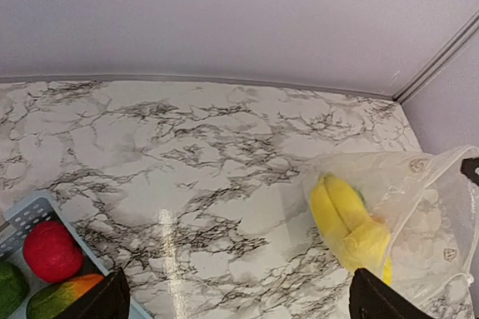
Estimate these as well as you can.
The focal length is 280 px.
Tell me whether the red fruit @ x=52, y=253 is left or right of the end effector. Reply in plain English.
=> To line up with the red fruit @ x=52, y=253, the gripper must shift left.
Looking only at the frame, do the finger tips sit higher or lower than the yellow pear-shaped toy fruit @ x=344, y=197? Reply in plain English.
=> In the frame, the finger tips appear lower than the yellow pear-shaped toy fruit @ x=344, y=197.
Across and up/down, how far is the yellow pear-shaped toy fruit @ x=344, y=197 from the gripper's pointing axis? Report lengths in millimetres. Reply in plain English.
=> The alignment correction needed for the yellow pear-shaped toy fruit @ x=344, y=197 in the gripper's own frame is 147 millimetres right and 131 millimetres down.
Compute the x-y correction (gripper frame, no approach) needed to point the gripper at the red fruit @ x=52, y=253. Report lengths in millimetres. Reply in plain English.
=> In the gripper's own frame, pointing the fingers straight at the red fruit @ x=52, y=253 calls for a shift of 208 millimetres left and 132 millimetres down.
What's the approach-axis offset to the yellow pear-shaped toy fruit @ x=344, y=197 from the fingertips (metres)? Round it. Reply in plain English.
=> Counting only the direction the gripper points, the yellow pear-shaped toy fruit @ x=344, y=197 is ahead of the jaw tips by 0.23 metres.
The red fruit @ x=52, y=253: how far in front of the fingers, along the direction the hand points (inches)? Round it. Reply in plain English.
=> The along-axis distance from the fingertips to the red fruit @ x=52, y=253 works out to 5 inches.
